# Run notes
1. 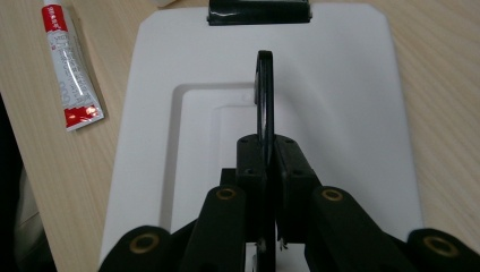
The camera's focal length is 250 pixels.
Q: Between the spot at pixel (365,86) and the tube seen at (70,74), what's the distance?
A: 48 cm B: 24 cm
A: B
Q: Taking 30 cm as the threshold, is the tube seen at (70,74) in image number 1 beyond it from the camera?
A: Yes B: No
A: B
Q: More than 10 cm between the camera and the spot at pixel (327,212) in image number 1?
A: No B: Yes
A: A
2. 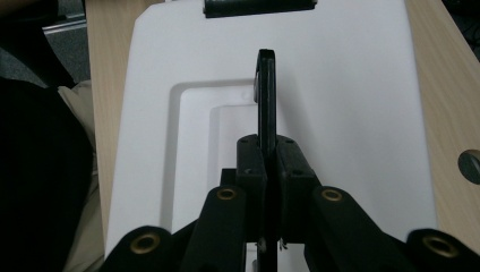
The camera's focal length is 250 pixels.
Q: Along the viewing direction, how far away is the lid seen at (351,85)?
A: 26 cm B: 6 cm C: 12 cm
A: C
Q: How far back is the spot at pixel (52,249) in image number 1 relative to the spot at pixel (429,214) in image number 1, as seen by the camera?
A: 4 cm
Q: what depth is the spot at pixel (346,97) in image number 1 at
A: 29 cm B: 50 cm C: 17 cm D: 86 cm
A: C
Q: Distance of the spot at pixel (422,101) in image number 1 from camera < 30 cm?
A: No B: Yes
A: B
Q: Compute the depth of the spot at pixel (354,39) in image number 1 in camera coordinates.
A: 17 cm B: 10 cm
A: A
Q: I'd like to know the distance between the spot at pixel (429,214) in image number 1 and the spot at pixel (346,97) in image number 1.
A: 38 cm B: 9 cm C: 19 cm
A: B
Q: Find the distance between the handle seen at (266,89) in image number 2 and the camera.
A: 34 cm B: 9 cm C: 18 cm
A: B
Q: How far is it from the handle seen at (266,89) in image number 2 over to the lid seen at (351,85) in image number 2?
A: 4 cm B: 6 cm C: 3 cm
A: B
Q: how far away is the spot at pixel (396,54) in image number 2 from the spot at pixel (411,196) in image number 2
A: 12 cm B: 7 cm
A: B
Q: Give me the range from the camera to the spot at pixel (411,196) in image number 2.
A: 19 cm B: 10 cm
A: B
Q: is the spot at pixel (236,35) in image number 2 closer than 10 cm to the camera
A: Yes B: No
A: B
